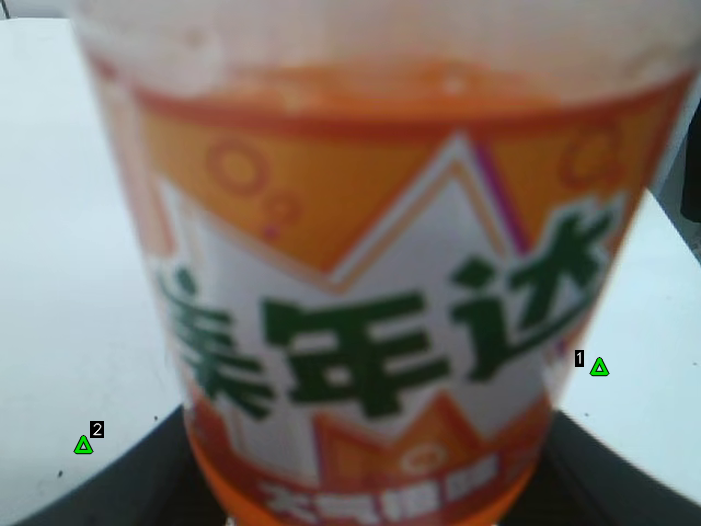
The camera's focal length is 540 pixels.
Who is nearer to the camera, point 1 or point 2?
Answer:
point 2
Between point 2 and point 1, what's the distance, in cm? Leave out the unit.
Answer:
18.4
